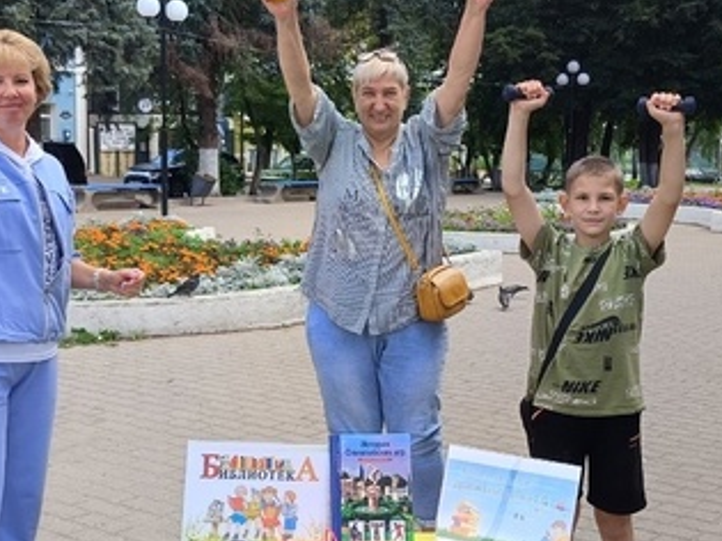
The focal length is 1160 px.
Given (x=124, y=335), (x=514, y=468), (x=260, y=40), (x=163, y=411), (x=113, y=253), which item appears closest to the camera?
(x=514, y=468)

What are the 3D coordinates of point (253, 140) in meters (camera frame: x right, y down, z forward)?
(-3.75, -4.49, 40.09)

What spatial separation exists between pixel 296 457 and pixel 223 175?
106 ft

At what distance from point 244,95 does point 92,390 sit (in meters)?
28.8

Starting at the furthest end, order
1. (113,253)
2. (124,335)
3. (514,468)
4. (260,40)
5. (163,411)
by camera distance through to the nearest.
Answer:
(260,40) → (113,253) → (124,335) → (163,411) → (514,468)

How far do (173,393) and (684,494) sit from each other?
330 centimetres

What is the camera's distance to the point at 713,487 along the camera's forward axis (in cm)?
550

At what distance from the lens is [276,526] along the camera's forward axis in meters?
2.96

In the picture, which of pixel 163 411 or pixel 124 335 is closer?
pixel 163 411

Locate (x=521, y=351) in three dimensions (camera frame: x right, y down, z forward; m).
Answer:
(1.25, 0.64, 9.09)

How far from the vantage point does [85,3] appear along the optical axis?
2727cm

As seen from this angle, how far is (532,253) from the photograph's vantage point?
3517mm

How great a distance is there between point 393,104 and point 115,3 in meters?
25.8

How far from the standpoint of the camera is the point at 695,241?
19907mm

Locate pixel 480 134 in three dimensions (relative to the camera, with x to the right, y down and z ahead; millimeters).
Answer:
(4285, -4918, 42016)

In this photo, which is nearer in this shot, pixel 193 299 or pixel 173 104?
pixel 193 299

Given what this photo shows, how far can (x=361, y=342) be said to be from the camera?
3.40 metres

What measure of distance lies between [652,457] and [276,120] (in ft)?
105

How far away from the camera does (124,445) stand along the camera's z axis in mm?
6009

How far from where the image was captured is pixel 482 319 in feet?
35.3

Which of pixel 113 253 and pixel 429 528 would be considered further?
pixel 113 253

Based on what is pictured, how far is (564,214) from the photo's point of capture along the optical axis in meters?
3.45

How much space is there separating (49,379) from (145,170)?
33.6 meters
